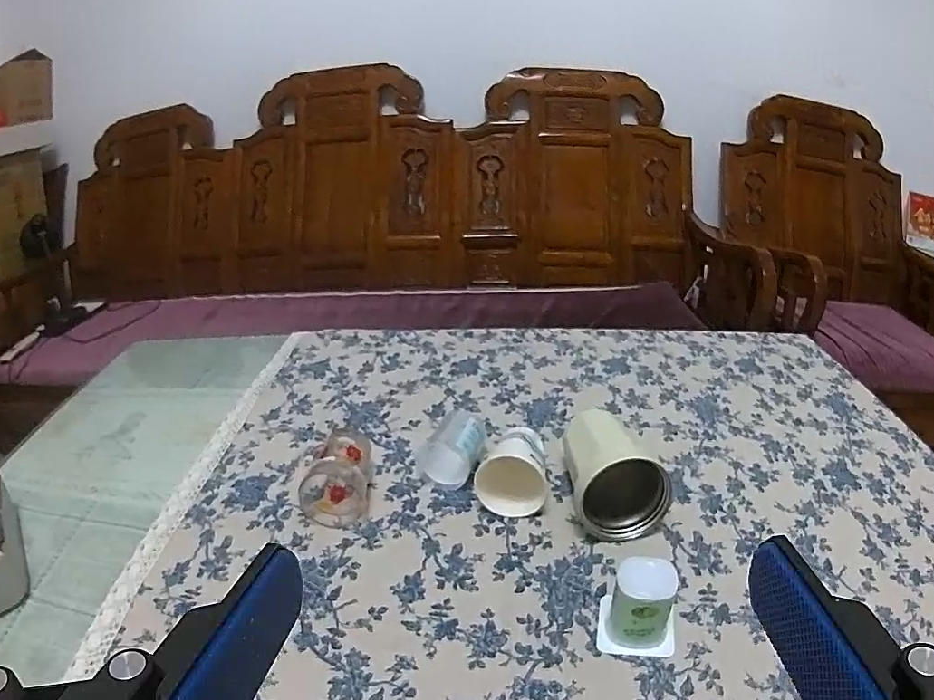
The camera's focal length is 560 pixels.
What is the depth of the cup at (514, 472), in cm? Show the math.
True size ≈ 6.7 cm
Edges: (476, 472), (545, 472)
Size in the image = 545 - 476 = 69 px
Depth = focal length · true size / size in the image = 560 · 6.7 / 69 = 54.4 cm
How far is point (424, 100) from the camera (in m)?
1.482
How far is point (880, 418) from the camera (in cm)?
73.1
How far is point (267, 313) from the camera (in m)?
1.390
